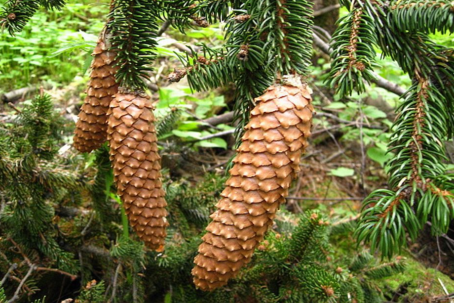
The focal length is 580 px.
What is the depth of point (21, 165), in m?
0.435
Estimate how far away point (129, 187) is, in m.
0.354
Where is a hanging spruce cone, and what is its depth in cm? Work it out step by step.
Pixel: (255, 183)
Endpoints: (208, 289), (298, 85)
Size in pixels = √((298 - 208)² + (289 - 85)²) = 223 px
Real size ≈ 12.0 cm
Depth = focal length × real size / size in pixels = 580 × 12.0 / 223 = 31.2 cm
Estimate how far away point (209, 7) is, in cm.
36.0
